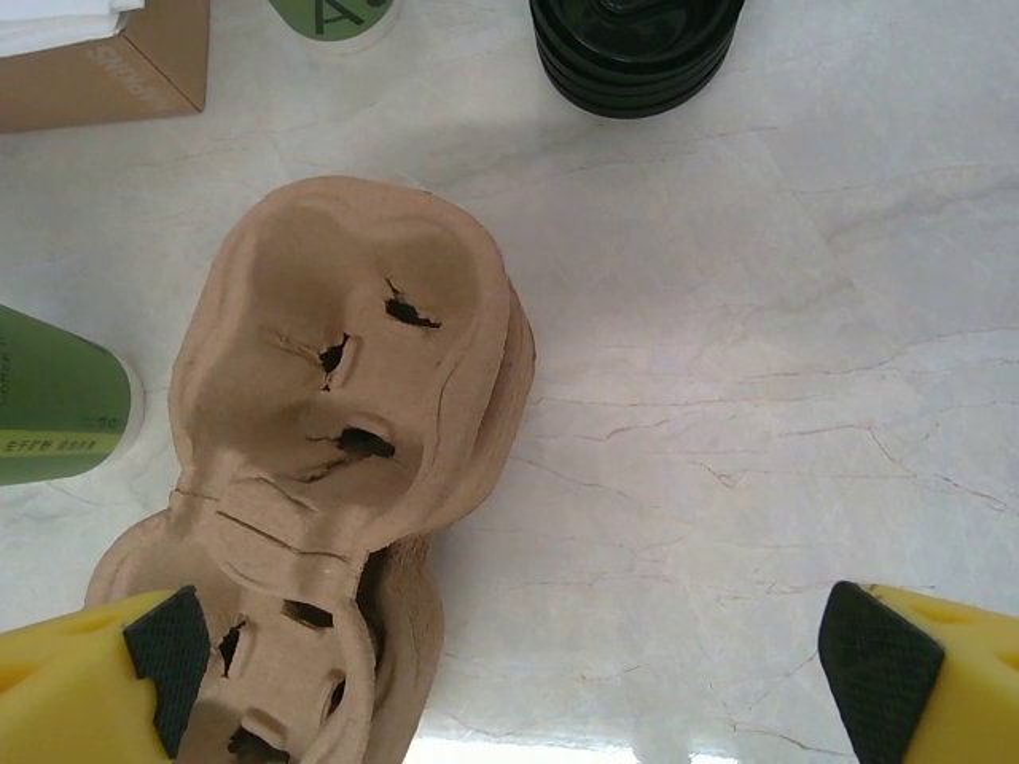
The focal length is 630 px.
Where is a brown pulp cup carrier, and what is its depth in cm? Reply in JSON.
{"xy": [351, 398], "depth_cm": 22.2}
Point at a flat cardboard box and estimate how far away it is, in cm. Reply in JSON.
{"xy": [112, 72], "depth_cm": 28.8}
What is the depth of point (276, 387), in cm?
21.5
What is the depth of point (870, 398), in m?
0.272
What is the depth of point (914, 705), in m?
0.074
